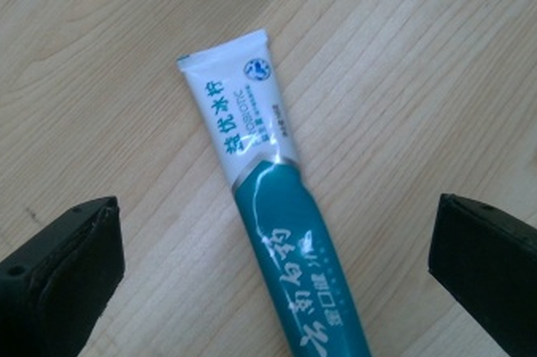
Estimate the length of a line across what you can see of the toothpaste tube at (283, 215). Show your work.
True size ≈ 3.2 cm
Edges: (246, 228), (315, 205)
Apparent size = √((315 − 246)² + (228 − 205)²) = 73 px
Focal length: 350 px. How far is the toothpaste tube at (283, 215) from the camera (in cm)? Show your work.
Depth = focal length × true size / apparent size = 350 × 3.2 / 73 = 15.3 cm
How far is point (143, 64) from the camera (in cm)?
18.6
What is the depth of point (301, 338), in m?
0.14
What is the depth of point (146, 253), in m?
0.18
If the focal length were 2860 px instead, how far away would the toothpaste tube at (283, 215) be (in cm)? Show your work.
Depth = focal length × true size / apparent size = 2860 × 3.2 / 73 = 125.4 cm
